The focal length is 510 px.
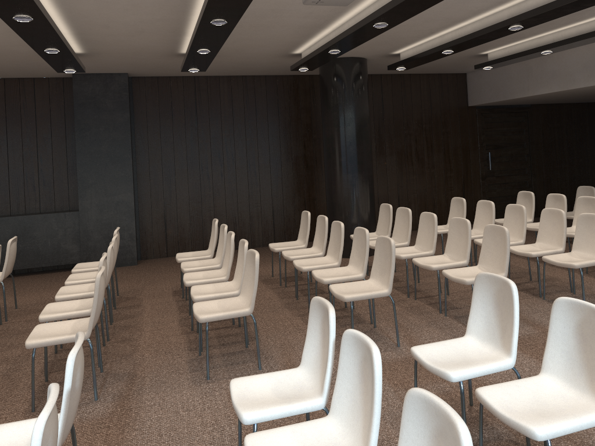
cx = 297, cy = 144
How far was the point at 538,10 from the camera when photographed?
494 centimetres

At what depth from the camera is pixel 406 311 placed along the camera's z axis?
5273 millimetres

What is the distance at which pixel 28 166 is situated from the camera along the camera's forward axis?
8.26m

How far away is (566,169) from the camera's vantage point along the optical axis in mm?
11301

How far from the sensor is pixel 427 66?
30.9ft

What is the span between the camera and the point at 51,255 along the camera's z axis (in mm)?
8005

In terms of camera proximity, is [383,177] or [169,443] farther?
[383,177]

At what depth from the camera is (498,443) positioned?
9.49ft

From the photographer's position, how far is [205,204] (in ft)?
29.7

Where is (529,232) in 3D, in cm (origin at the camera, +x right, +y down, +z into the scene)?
(426, 161, 937)

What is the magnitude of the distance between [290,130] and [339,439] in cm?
747

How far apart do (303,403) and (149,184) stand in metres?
6.80

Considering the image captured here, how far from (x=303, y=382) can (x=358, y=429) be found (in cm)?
65

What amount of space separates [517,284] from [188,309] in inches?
152

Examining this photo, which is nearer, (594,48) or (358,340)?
(358,340)

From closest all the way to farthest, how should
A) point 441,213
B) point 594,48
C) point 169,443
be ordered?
point 169,443
point 594,48
point 441,213

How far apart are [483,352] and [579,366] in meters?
0.62

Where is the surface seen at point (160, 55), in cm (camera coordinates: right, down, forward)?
(-191, -124, 708)

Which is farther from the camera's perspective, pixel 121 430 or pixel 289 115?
pixel 289 115

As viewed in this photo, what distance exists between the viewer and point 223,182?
914 cm

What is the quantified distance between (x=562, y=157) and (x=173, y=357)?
9879mm

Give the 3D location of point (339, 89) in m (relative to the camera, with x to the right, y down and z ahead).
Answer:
(0.66, -0.87, 8.00)

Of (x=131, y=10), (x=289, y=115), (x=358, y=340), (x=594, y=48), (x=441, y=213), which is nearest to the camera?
(x=358, y=340)
